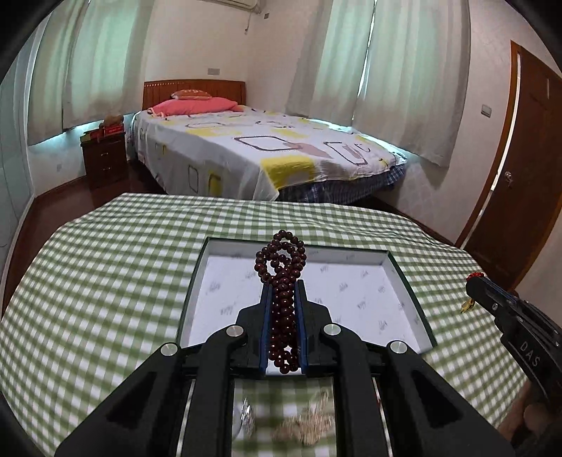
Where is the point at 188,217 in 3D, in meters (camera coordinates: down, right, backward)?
(-0.038, -0.201, -0.422)

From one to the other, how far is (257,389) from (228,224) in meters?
0.317

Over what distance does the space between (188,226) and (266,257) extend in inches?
12.50

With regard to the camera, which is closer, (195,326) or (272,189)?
(195,326)

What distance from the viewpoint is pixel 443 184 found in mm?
1326

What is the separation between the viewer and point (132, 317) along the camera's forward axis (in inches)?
8.70

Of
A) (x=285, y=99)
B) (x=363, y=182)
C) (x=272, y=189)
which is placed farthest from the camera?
(x=285, y=99)

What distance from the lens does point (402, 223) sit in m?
0.591

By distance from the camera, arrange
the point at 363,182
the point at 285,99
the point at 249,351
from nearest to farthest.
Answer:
1. the point at 249,351
2. the point at 363,182
3. the point at 285,99

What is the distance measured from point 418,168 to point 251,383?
180.8 centimetres

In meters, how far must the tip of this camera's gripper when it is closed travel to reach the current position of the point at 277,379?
0.146

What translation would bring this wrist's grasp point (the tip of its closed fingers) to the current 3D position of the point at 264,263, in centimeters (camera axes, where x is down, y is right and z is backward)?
(-1.7, -1.2, -0.4)

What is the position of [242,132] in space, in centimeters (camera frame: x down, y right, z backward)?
(-47.4, -19.3, -89.9)

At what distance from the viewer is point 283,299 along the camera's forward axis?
0.115 meters

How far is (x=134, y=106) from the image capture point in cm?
146.2

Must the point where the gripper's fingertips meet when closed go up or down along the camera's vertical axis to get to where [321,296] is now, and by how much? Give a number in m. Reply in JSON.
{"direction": "down", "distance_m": 0.057}

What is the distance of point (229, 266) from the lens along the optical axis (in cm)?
33.1

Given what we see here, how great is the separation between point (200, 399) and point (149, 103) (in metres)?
2.510

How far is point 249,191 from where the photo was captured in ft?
1.976

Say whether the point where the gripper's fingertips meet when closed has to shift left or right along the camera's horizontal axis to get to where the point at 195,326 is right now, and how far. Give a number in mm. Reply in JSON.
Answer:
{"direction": "left", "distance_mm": 112}

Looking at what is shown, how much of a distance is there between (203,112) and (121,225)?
1.765 meters

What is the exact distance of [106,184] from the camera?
1.476m

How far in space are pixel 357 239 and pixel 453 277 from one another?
27.5 cm

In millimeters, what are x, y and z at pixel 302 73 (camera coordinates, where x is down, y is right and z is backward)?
(-1601, 186, -1700)

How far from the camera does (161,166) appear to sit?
3.594ft

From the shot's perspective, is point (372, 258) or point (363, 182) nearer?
point (372, 258)

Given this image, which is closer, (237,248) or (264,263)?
(264,263)
